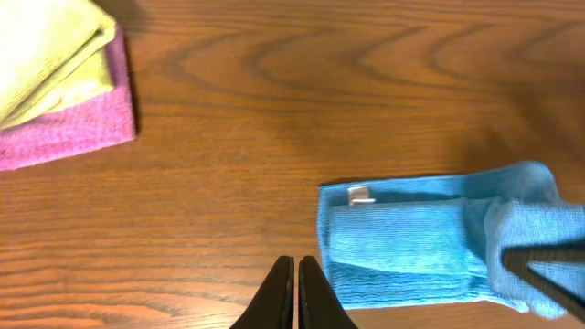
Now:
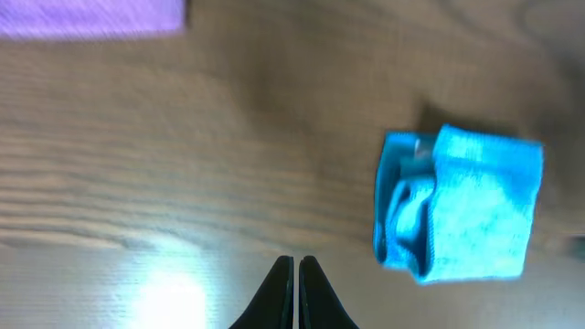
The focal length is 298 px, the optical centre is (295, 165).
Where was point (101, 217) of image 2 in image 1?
[86, 300]
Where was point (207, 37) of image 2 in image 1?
[157, 139]
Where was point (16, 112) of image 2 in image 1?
[20, 225]
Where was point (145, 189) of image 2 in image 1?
[120, 270]
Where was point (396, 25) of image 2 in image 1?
[314, 94]
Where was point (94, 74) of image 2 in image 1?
[74, 184]
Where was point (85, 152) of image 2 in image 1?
[71, 247]
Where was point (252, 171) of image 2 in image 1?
[206, 241]
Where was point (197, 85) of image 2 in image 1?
[153, 178]
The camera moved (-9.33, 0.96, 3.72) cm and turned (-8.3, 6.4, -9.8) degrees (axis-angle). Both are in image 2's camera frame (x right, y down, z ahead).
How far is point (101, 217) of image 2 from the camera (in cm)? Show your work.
In image 1: (86, 300)
Lens distortion: small
With the camera's turn undone = (86, 300) rotated by (8.3, -6.4, 9.8) degrees = (26, 220)
Shift in x = 26 - 101 = -75 px
Pixels from centre = 26 - 295 = -269 px
Depth = (focal length * move right - pixels from centre * move ahead) / shift = (298 * (-9.33) - (-269) * 3.72) / (-75) = (-2780.34 - (-1000.68)) / (-75) = -1779.66 / (-75) = 23.7 cm
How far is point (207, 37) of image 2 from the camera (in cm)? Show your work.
In image 1: (157, 139)
Lens distortion: small
With the camera's turn undone = (157, 139) rotated by (8.3, -6.4, 9.8) degrees = (120, 63)
Shift in x = 120 - 207 = -87 px
Pixels from centre = 120 - 295 = -175 px
Depth = (focal length * move right - pixels from centre * move ahead) / shift = (298 * (-9.33) - (-175) * 3.72) / (-87) = (-2780.34 - (-651)) / (-87) = -2129.34 / (-87) = 24.5 cm
